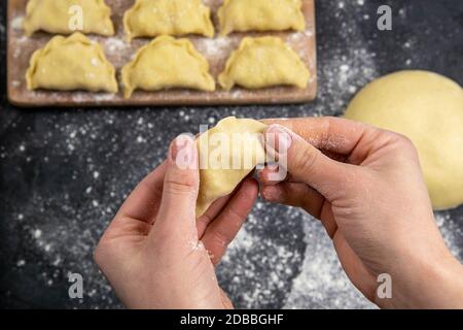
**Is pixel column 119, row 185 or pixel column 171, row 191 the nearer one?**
Pixel column 171, row 191

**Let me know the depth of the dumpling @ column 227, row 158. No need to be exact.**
54 cm

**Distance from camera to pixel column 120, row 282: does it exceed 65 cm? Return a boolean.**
False

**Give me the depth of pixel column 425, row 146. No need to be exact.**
66 cm

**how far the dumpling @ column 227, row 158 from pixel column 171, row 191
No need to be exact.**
6 cm

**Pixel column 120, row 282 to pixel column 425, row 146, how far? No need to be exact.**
27 cm

